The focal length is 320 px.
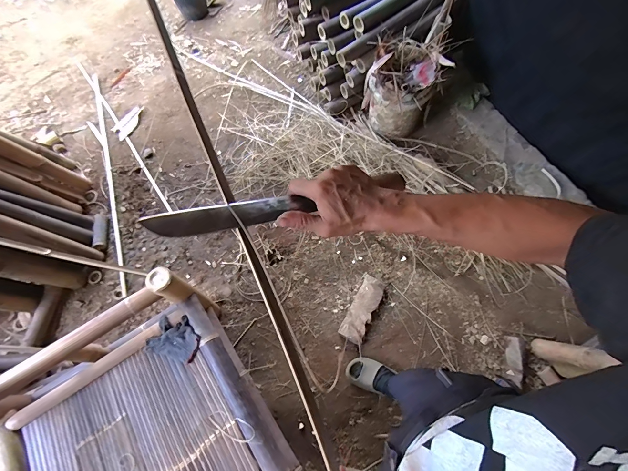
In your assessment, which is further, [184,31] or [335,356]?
[184,31]

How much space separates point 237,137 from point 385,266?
104.8cm

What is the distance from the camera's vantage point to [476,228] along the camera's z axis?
1.160ft

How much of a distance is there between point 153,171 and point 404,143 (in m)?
1.347

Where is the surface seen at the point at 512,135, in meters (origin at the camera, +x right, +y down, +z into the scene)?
(1.036, -0.521, 1.642)

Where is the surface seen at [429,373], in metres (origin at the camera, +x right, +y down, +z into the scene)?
(0.219, 0.263, 0.594)

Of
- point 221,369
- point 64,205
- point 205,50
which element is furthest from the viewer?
point 205,50

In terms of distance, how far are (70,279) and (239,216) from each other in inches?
56.06

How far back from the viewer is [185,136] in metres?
1.776

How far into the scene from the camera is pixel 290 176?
1649mm

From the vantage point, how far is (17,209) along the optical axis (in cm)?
124.2

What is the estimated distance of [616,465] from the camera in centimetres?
20.5

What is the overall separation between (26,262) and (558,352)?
202.5cm

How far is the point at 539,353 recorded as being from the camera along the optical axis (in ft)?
4.059

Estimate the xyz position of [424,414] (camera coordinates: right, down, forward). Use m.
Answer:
(0.160, 0.260, 0.454)

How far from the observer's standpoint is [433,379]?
0.555 metres

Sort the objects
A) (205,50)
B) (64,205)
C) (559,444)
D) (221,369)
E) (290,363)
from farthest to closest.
(205,50)
(64,205)
(290,363)
(221,369)
(559,444)

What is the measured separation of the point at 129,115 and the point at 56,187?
1.983 ft

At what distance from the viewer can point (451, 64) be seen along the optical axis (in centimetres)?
131.9

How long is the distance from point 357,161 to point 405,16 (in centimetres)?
66.4

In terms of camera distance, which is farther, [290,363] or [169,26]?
[169,26]

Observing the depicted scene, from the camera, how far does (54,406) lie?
38.85 inches

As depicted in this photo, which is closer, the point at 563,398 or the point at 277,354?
the point at 563,398
